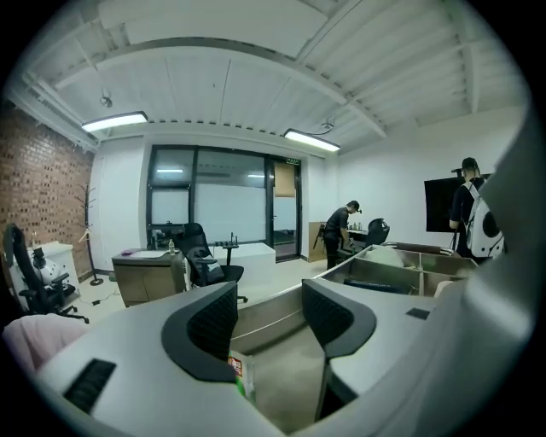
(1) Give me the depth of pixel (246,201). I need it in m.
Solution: ~3.002 meters.
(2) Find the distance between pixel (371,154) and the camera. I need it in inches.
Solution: ~102.3 inches.
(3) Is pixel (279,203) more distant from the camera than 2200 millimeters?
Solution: Yep.
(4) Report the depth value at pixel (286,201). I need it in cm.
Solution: ~342.7 centimeters.
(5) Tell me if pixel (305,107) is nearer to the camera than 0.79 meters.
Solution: Nope.
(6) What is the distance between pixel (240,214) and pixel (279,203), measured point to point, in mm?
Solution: ~1050 millimeters.
